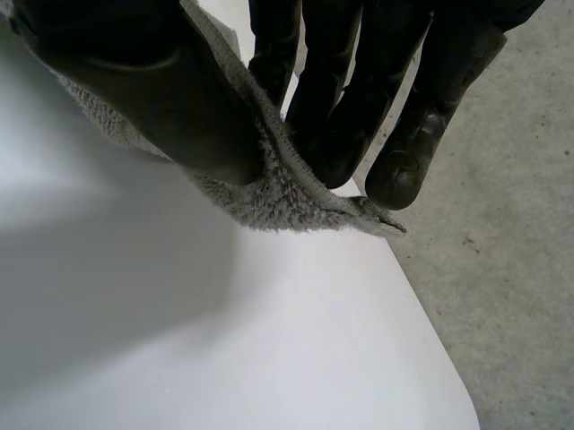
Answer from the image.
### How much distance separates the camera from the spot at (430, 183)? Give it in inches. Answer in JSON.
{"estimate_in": 20.8}

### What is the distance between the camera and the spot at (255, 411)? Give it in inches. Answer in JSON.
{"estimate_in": 6.9}

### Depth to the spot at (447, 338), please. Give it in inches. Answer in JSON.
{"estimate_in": 21.2}

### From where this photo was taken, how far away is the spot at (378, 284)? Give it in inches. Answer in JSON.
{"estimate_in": 16.7}

